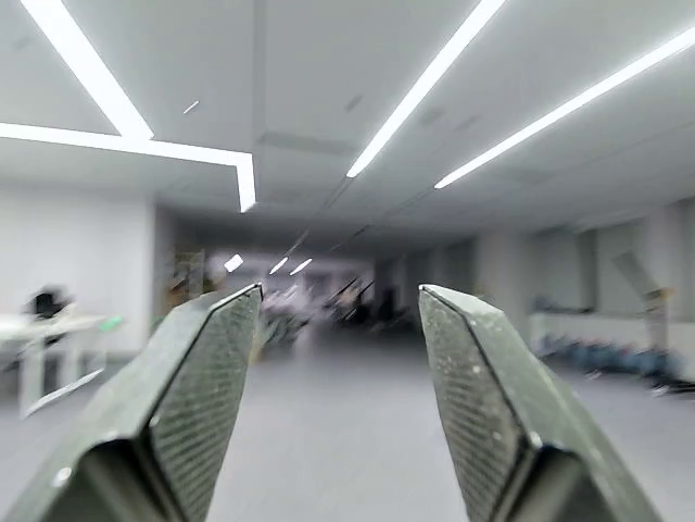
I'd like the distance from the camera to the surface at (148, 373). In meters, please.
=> The depth is 0.057 meters.
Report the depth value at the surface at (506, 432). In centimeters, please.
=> That's 5.1 centimeters.
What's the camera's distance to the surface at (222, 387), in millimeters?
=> Depth: 71 millimeters.
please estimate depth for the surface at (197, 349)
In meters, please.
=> The surface at (197, 349) sits about 0.064 meters away.
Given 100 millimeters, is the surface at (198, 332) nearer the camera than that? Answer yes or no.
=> Yes.
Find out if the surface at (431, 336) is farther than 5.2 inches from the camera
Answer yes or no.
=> No.
